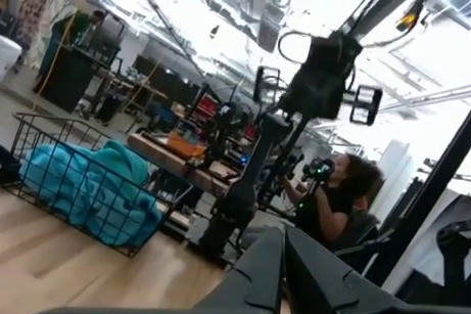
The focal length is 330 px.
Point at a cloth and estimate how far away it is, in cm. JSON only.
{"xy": [104, 204], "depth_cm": 52.7}
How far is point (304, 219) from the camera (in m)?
2.024
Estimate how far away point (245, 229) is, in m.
0.751
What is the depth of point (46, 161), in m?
0.522
